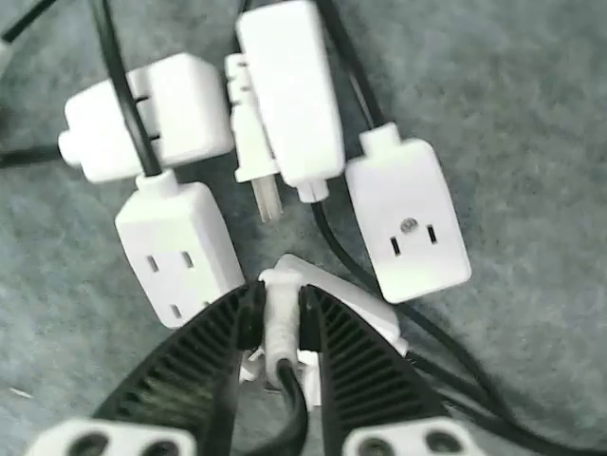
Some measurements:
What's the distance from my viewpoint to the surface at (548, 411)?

16.8cm

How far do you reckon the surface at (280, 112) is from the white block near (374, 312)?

7.6cm

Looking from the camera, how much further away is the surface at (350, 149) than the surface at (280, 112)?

2.3cm

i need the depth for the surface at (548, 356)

16.1cm

